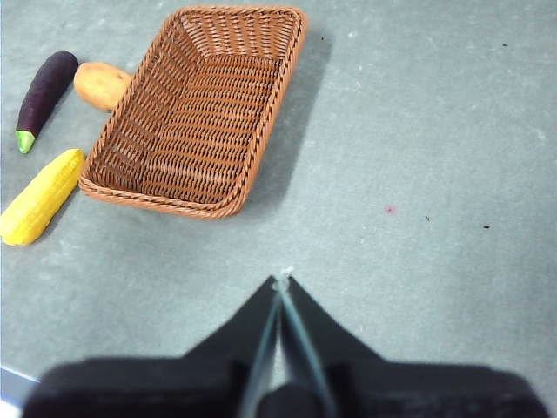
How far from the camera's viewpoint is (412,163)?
41.8 cm

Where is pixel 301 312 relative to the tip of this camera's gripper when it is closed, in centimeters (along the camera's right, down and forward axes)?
(0.4, 0.1, -3.4)

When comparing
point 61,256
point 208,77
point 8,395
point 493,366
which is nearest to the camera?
point 493,366

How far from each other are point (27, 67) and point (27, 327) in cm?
41.6

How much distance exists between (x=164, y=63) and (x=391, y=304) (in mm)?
388

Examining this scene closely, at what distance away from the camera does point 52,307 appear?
41.6 centimetres

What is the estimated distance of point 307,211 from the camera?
0.414 m

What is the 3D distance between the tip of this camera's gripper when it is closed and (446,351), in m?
0.262

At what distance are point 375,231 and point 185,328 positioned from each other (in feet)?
0.685

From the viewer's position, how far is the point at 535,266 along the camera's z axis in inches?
13.91

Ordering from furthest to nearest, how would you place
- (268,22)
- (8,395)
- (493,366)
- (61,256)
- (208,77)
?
(208,77) > (268,22) > (61,256) > (8,395) > (493,366)

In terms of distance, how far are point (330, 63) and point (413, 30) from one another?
11.4 centimetres

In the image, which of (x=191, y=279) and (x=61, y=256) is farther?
(x=61, y=256)

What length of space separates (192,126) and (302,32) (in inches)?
6.71

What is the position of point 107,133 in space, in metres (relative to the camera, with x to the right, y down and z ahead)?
(-0.196, -0.082, 0.434)

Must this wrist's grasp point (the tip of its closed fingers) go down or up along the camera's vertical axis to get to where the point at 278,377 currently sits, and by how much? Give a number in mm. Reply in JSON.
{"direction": "down", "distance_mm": 123}

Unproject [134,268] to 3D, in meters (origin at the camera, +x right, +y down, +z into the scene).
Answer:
(-0.161, 0.065, 0.420)

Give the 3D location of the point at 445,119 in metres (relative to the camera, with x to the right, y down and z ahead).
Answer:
(0.176, -0.097, 0.435)

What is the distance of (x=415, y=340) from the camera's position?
0.342 m

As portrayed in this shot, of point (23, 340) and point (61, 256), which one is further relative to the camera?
point (61, 256)

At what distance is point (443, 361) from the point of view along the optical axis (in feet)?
1.088

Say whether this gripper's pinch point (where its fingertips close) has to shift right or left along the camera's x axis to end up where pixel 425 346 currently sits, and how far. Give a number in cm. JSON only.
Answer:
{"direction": "right", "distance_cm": 12.0}

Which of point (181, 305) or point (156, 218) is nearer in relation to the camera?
point (181, 305)

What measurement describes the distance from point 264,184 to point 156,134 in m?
0.157

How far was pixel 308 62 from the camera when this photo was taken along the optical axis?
1.671 feet

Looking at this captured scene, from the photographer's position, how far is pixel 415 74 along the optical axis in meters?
0.470

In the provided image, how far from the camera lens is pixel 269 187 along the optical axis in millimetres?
435
